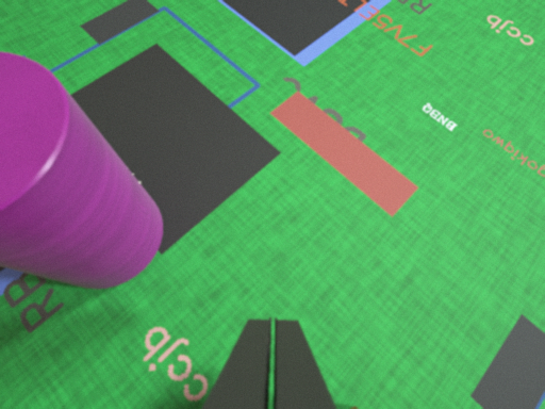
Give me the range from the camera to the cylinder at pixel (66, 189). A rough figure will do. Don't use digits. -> Three inches.
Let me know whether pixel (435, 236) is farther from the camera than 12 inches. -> No.
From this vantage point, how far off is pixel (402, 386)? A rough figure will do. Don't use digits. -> Five inches.
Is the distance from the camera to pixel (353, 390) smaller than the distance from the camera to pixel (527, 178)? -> Yes.
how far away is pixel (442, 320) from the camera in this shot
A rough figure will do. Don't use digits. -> Five inches.
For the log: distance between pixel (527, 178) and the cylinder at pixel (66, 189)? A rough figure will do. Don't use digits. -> Eight inches.
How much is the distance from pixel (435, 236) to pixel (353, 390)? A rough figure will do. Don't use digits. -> Three inches.
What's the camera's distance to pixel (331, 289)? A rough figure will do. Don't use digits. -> Five inches.
